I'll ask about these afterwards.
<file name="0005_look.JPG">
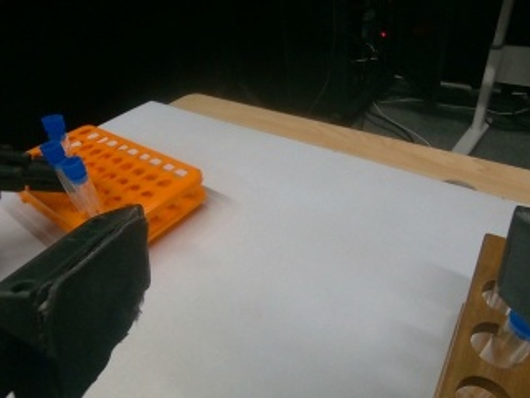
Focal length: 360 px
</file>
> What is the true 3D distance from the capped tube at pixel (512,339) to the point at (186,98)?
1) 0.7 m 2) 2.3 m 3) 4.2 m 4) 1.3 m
1) 0.7 m
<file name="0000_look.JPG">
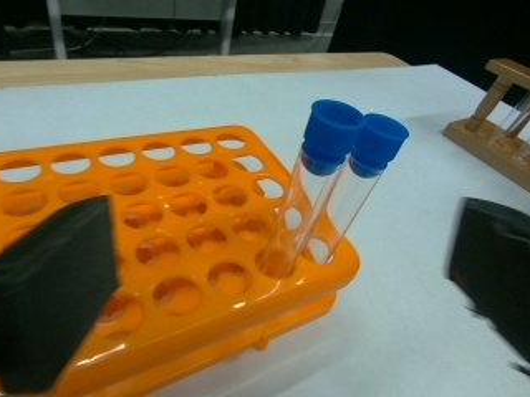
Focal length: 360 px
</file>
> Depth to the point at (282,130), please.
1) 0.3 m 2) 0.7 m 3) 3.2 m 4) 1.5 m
1) 0.3 m
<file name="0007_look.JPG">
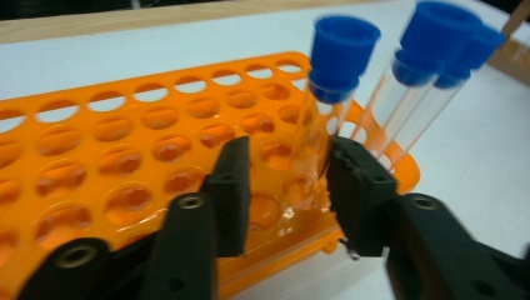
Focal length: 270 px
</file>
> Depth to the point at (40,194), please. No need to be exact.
0.1 m.
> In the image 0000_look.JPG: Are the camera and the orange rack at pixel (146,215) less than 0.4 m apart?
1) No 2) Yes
2) Yes
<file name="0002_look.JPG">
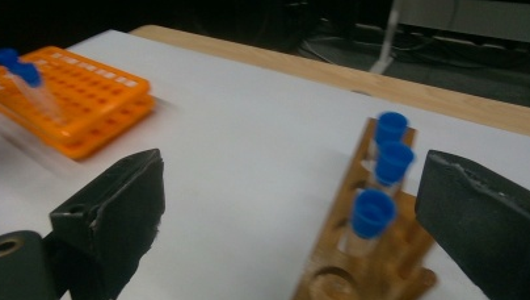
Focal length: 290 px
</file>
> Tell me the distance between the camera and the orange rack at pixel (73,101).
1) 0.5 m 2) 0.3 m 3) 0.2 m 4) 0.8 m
2) 0.3 m
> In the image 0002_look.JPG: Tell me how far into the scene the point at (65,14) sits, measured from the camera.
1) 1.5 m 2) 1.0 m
2) 1.0 m
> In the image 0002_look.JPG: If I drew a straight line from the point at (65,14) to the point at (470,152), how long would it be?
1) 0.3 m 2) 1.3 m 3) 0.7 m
2) 1.3 m
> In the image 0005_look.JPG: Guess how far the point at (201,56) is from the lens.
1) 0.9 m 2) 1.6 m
2) 1.6 m
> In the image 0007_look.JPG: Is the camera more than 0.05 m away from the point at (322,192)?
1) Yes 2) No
1) Yes
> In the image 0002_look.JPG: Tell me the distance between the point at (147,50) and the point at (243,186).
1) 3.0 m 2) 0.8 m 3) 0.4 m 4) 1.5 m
3) 0.4 m
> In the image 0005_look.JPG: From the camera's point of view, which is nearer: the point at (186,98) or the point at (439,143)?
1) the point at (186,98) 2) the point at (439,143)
1) the point at (186,98)
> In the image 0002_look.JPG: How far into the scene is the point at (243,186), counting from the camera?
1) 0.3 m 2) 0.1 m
1) 0.3 m
